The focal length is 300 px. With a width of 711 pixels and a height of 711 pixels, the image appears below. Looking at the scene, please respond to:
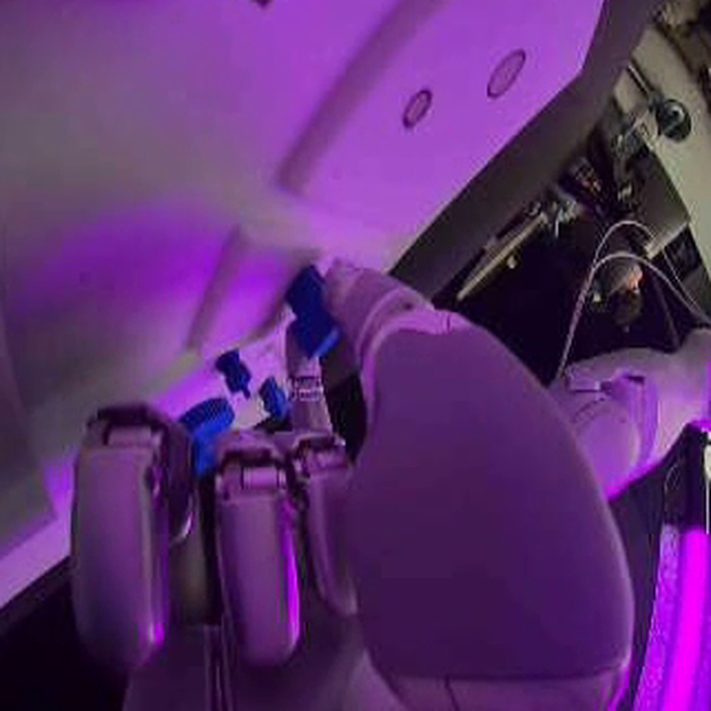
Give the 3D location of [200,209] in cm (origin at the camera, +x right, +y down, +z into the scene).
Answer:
(-4.2, -3.3, 7.3)

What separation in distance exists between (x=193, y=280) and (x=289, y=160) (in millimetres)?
43

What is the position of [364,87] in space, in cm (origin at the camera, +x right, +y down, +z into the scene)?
(0.2, -5.9, 7.1)

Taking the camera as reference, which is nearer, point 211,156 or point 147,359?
point 211,156

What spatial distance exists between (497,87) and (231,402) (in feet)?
0.709

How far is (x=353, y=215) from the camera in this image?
125 millimetres

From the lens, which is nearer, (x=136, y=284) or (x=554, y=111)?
(x=136, y=284)

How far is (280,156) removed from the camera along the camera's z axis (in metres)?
0.079

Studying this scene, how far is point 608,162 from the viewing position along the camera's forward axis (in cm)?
35.7

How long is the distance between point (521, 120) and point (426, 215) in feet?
0.269

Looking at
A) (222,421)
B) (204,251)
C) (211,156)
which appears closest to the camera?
(211,156)

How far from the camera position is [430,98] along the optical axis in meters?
0.089

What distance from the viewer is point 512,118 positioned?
0.142 meters

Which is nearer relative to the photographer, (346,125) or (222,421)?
(346,125)

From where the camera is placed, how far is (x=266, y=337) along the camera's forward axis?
0.168 m

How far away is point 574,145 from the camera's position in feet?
1.082

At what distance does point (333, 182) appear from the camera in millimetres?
96

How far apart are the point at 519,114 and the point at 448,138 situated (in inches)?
2.68

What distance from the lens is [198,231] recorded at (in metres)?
0.078

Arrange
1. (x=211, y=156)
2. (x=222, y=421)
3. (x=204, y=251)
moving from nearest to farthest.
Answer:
(x=211, y=156)
(x=204, y=251)
(x=222, y=421)

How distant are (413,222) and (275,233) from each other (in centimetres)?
11.0

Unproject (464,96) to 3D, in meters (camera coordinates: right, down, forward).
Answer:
(0.040, -0.082, 0.098)

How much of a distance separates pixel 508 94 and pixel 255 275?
133 mm
